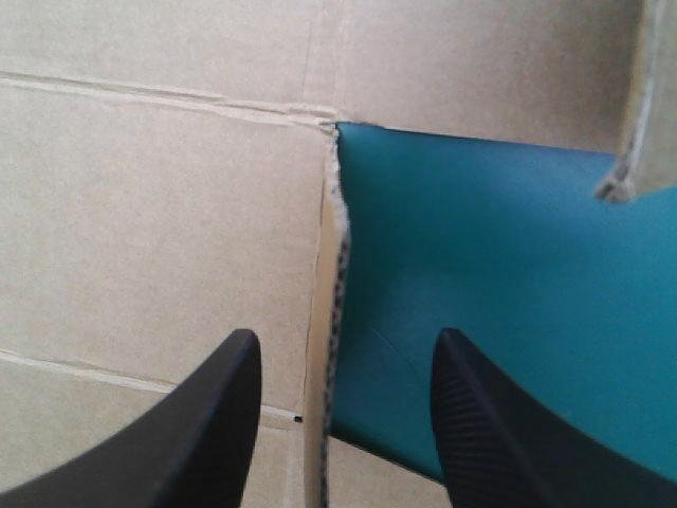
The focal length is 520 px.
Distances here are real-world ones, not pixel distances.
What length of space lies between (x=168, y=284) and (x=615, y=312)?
0.458 ft

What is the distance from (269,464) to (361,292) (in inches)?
2.97

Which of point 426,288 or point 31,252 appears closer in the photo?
point 426,288

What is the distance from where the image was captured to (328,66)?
0.488ft

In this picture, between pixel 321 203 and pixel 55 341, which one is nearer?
pixel 321 203

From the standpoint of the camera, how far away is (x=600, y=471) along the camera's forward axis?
67 millimetres

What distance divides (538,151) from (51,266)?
0.164 m

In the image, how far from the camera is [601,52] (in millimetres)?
135

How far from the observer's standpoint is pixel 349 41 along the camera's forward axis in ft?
0.479

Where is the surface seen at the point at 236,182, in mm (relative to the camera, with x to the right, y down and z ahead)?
(-31, -15, 163)

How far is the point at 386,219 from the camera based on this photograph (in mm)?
158

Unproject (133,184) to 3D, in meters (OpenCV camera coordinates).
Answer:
(-0.066, -0.015, 0.170)

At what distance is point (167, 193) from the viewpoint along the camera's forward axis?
6.63 inches

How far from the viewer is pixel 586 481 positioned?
0.065 m

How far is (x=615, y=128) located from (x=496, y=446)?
9.9 centimetres

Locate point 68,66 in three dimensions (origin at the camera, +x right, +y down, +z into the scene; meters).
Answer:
(-0.083, -0.051, 0.163)

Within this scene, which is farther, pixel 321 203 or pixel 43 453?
pixel 43 453

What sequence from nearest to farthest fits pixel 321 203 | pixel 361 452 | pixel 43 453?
1. pixel 321 203
2. pixel 361 452
3. pixel 43 453

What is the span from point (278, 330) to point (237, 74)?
8.2 centimetres

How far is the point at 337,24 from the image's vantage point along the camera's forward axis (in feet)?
0.477

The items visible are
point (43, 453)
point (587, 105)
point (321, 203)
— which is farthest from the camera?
point (43, 453)

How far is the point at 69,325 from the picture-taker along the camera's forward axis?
7.47 inches
